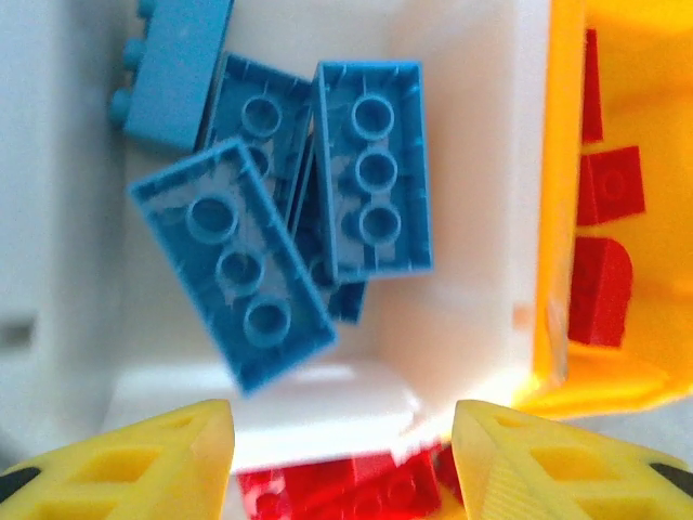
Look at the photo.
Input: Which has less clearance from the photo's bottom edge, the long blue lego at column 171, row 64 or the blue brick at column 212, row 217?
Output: the blue brick
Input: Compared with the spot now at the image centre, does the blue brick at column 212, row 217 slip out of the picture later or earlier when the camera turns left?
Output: later
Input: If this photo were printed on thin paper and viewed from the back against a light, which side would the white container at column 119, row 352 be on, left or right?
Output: right
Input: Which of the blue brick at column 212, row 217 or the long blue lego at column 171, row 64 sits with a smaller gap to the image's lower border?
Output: the blue brick
